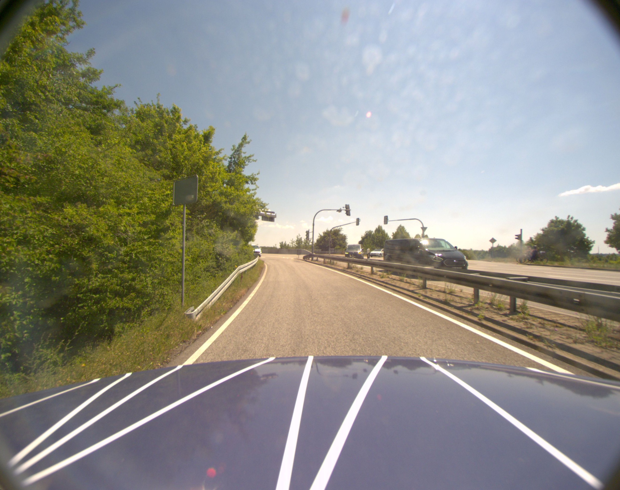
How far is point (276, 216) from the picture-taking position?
41566 mm

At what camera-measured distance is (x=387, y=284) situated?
8566 millimetres

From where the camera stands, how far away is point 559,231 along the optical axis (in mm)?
37393

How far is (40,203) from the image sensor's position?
3558 mm

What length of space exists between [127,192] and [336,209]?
21.5 meters

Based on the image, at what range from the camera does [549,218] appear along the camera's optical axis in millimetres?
39194

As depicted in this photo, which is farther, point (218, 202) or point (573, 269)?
point (573, 269)

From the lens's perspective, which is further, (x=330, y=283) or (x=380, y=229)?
(x=380, y=229)

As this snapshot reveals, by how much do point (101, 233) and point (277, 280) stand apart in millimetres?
7899

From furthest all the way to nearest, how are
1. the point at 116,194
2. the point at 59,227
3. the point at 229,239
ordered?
1. the point at 229,239
2. the point at 116,194
3. the point at 59,227

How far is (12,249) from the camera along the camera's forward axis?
3.22 m

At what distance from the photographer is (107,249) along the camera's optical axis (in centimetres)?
348

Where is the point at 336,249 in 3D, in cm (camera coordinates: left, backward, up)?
(-584, -5031, -38)

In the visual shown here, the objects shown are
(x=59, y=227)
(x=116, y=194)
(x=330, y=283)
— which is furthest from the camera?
(x=330, y=283)

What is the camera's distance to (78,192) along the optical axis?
4.28 metres

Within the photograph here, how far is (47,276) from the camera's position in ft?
11.1

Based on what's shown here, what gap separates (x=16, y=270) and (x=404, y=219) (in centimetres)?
3394

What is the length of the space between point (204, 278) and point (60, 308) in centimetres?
613

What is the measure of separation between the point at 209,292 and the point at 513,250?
3516 inches

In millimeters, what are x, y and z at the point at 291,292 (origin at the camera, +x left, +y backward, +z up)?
(745, -8133, -1662)

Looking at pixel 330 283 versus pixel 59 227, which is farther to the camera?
pixel 330 283

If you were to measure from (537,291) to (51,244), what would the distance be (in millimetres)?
8400

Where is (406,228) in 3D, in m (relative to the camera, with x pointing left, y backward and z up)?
(-23.89, -54.70, 4.66)
